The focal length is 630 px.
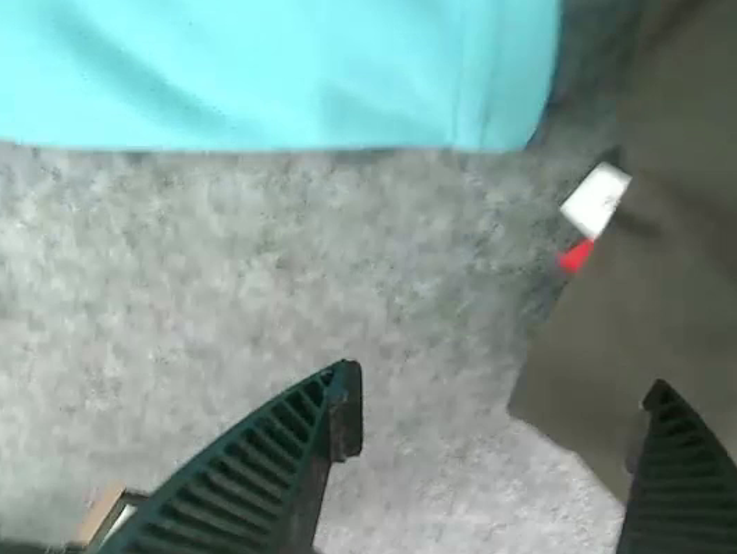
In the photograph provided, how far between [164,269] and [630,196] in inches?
5.30

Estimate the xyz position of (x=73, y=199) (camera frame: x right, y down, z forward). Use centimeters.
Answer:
(-8.4, -2.2, 18.6)

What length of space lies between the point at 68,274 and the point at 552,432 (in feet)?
0.50

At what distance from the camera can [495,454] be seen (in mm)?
220

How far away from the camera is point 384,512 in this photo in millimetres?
248

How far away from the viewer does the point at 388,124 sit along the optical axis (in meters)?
0.15

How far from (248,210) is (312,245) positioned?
20 millimetres

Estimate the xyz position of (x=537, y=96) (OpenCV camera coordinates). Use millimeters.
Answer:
(37, -40, 136)

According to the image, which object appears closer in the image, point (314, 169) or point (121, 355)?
point (314, 169)

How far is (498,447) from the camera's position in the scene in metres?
0.22

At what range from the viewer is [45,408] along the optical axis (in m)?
0.24

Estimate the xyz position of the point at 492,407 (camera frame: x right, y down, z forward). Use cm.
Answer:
(4.2, 4.4, 20.8)

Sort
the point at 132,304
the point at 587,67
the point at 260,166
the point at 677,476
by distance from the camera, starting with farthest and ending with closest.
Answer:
1. the point at 132,304
2. the point at 260,166
3. the point at 587,67
4. the point at 677,476

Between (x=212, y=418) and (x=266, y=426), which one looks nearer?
(x=266, y=426)

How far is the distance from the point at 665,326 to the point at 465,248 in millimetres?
57

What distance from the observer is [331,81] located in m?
0.14

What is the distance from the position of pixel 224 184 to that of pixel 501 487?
146mm

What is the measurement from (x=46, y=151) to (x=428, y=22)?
0.11 m

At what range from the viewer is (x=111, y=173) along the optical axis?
17.9 centimetres

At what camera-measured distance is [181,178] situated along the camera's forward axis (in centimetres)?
17.7

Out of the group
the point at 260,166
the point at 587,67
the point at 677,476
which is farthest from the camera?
the point at 260,166

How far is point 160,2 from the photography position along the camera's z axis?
141 millimetres
